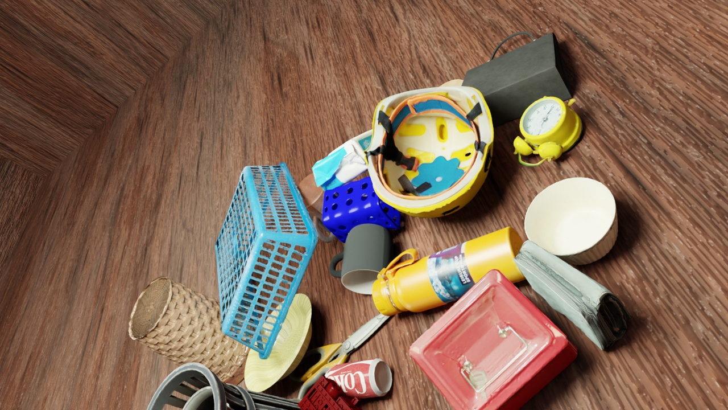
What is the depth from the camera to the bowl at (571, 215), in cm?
68.8
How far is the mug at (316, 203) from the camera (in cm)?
102.2
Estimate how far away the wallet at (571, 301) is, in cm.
63.0
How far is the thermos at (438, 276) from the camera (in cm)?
77.1
